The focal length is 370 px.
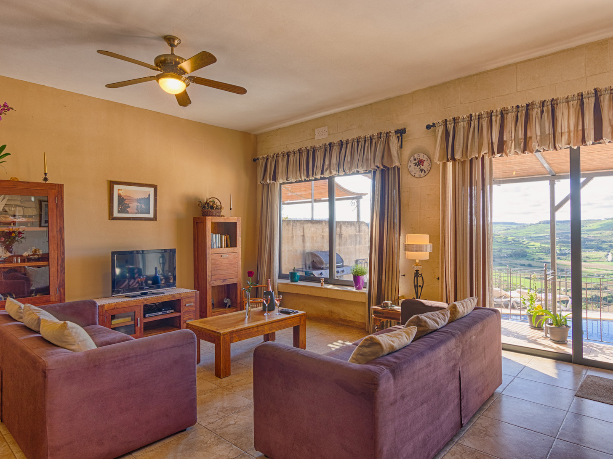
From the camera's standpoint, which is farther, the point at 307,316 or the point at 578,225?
the point at 307,316

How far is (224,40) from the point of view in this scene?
3.27 metres

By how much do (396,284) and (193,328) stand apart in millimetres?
2358

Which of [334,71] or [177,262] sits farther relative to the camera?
[177,262]

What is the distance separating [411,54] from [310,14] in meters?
1.15

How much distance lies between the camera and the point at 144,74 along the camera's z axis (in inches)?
156

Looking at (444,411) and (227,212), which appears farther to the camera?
(227,212)

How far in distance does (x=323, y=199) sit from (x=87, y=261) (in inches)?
125

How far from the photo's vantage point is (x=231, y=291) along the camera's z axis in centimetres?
570

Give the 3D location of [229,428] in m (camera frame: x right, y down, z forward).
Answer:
(-0.51, 1.31, 2.48)

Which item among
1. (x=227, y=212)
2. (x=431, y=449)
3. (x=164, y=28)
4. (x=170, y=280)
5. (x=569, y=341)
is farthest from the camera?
(x=227, y=212)

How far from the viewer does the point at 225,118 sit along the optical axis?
549 cm

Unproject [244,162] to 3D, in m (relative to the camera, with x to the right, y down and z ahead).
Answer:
(-1.02, -1.12, 6.22)

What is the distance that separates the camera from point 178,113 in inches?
207

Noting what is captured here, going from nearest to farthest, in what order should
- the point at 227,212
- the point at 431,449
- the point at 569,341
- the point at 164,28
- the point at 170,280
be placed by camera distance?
the point at 431,449 → the point at 164,28 → the point at 569,341 → the point at 170,280 → the point at 227,212

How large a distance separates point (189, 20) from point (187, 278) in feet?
11.6

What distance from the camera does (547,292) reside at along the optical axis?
158 inches

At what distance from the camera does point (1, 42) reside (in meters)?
3.31

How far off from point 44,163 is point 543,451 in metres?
5.14

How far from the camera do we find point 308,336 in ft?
15.1

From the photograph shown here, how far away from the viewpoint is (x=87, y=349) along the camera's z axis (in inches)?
86.7

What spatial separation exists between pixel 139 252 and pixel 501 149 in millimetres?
4258

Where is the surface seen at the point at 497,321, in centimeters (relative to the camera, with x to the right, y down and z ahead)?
(152, 73, 290)
